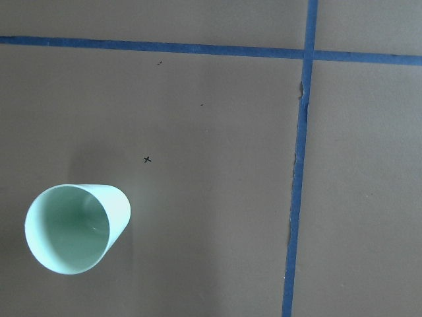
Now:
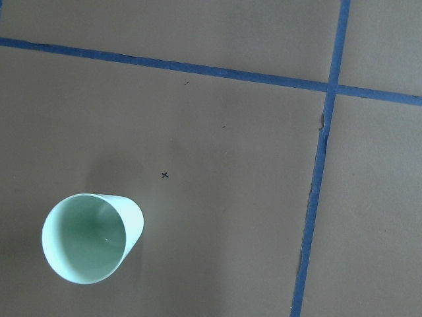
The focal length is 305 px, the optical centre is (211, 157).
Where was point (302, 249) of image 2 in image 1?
[291, 220]
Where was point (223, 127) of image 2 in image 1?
[202, 105]
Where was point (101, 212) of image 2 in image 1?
[86, 203]
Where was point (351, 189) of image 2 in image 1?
[335, 156]
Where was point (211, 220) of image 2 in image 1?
[198, 199]
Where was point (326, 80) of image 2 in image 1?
[302, 47]
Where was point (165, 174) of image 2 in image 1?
[147, 159]
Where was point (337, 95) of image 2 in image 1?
[314, 61]
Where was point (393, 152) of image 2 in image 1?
[375, 115]
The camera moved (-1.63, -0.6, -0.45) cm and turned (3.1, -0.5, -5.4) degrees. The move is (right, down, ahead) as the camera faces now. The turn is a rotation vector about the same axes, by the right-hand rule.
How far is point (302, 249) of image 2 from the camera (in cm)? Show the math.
Same point in image 1: (291, 220)
Lens distortion: small
Without the rotation = (291, 220) rotated by (-3.1, 0.5, 5.4) degrees = (288, 245)
Parallax in x = 288 - 302 = -14 px
Pixels from centre = 288 - 211 = 77 px
Depth = (focal length · move right - pixels from centre · move ahead) / parallax = (305 · (-1.63) - 77 · (-0.45)) / (-14) = (-497.15 - (-34.65)) / (-14) = -462.5 / (-14) = 33.0 cm
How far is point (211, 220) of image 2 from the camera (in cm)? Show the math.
Same point in image 1: (198, 199)
Lens distortion: small
Without the rotation = (198, 199) rotated by (-3.1, 0.5, 5.4) degrees = (196, 215)
Parallax in x = 196 - 211 = -15 px
Pixels from centre = 196 - 211 = -15 px
Depth = (focal length · move right - pixels from centre · move ahead) / parallax = (305 · (-1.63) - (-15) · (-0.45)) / (-15) = (-497.15 - 6.75) / (-15) = -503.9 / (-15) = 33.6 cm
